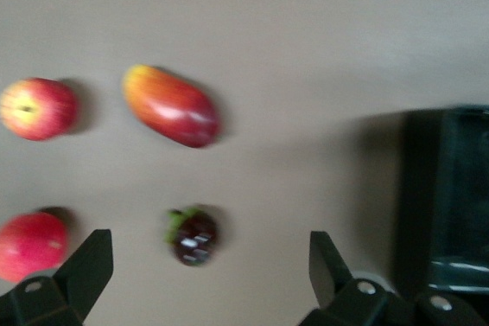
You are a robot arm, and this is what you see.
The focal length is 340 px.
> To swap the pinkish-red fruit at 28,245 and the small dark fruit at 193,235, which way should someone at the camera slide the pinkish-red fruit at 28,245, right or left?
right
> Sweeping across the image from its right edge, which of the pinkish-red fruit at 28,245 or the small dark fruit at 193,235 would the gripper draw level with first?
the small dark fruit
